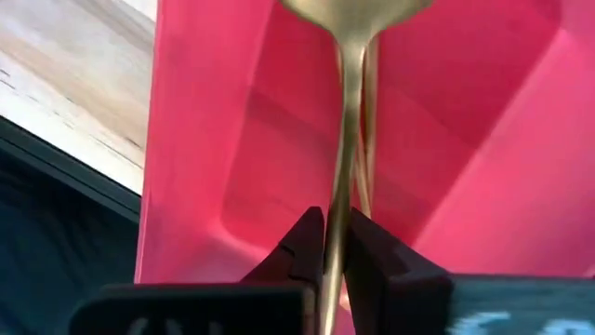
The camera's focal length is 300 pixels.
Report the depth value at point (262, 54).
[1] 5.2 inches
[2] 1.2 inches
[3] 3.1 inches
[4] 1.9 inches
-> [1]
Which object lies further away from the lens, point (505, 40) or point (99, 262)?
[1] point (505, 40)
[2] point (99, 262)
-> [2]
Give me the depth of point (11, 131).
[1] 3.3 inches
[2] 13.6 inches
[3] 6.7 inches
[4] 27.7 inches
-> [3]
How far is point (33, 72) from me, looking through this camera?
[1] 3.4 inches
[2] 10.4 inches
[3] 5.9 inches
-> [3]
